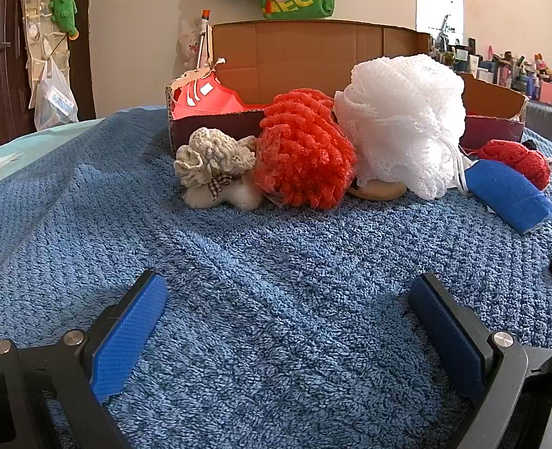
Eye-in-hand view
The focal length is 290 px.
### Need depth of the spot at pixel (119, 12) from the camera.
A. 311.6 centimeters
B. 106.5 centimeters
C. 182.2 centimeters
B

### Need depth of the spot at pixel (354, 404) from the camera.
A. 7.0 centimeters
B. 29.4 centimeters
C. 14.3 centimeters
A

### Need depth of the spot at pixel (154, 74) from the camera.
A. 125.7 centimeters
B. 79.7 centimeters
A

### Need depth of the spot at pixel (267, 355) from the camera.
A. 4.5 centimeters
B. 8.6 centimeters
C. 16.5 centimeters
B

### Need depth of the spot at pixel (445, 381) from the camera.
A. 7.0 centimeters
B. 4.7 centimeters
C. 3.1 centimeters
A

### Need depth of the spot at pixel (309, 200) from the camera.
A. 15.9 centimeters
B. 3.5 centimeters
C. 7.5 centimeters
A

